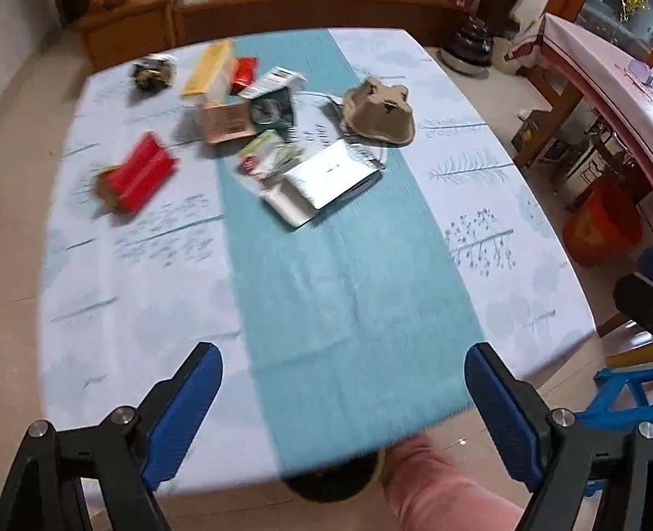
closest between point 579,180 and point 386,422 ... Point 386,422
sensor-to-point 570,63 distance ... 76.4 cm
point 449,197 depth estimate ... 38.3 cm
point 128,6 z distance from camera ... 96.6 cm
